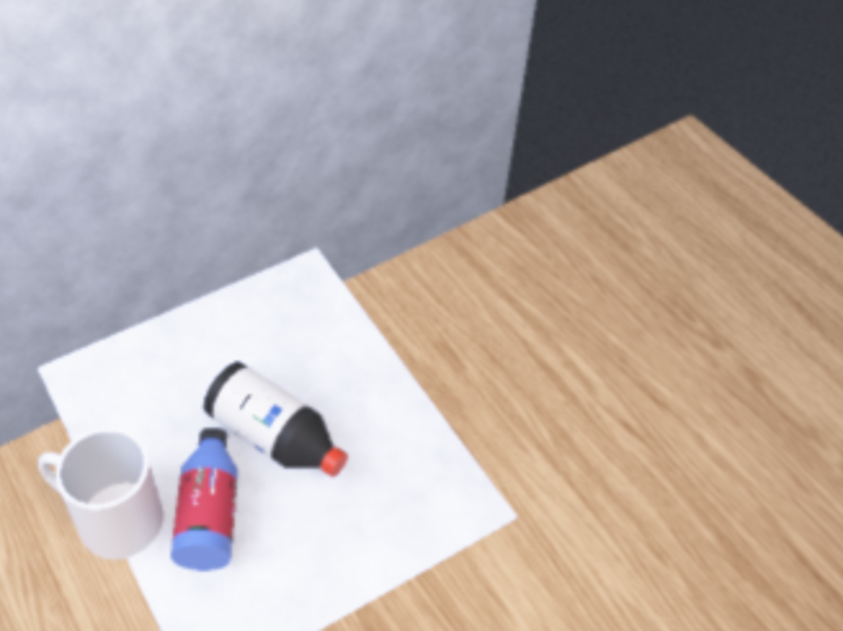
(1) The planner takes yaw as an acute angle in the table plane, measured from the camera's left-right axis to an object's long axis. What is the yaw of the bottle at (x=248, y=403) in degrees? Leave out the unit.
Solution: 35
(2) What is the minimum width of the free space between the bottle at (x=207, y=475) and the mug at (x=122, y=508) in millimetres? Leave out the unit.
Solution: 17
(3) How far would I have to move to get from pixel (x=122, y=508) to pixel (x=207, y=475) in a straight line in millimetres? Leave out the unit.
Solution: 96
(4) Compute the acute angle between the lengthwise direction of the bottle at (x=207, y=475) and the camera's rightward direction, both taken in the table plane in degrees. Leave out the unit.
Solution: 88
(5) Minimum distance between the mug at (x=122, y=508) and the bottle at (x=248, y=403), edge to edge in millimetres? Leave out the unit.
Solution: 92
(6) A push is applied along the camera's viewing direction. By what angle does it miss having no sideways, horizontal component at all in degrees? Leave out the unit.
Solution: 38
